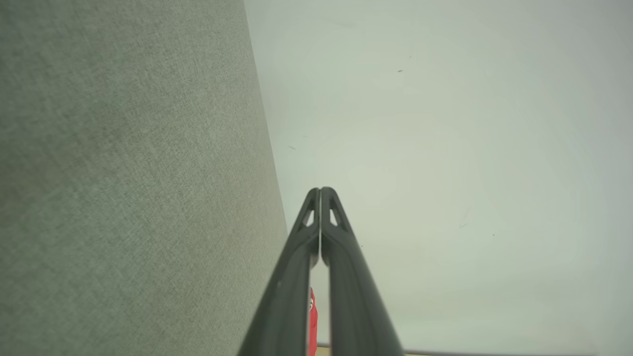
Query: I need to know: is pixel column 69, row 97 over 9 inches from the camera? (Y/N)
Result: N.
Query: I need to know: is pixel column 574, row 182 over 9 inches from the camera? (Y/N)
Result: Y.
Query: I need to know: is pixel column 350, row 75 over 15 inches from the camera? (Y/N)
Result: Y.
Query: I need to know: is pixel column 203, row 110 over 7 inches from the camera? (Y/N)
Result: Y.
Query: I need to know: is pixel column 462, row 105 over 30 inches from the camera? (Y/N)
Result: N.
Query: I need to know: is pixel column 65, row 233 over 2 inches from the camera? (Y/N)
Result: Y.
